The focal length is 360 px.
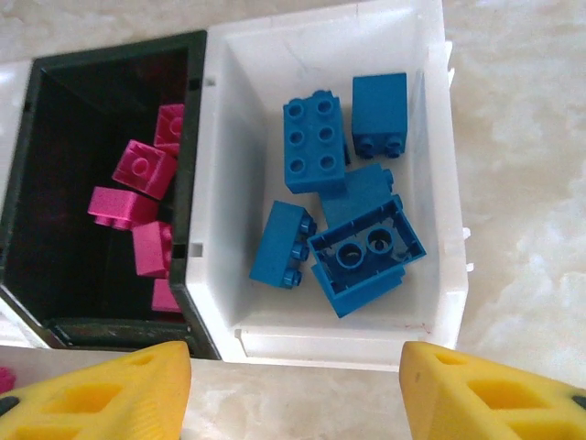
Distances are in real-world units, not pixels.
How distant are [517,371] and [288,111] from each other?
161 millimetres

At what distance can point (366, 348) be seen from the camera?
178 mm

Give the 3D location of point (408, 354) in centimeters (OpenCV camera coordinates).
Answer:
(2.8, 3.2, 8.7)

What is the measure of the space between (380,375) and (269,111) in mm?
189

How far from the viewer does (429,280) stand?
0.546 ft

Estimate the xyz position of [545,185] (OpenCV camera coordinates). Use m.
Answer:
(0.150, -0.023, 0.212)

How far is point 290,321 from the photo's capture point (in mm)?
215

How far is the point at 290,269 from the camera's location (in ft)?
0.676

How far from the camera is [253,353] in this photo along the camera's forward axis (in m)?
0.194

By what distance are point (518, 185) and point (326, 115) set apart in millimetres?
126

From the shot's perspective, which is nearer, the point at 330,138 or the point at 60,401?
the point at 60,401

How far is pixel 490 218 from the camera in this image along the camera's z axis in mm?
215

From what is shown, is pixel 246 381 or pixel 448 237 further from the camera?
pixel 246 381

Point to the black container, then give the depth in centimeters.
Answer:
(189, 183), 17.8 centimeters

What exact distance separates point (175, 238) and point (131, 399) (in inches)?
4.57

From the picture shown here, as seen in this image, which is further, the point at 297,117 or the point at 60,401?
the point at 297,117

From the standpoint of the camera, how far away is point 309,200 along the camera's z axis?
0.792ft

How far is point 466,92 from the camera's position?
235mm
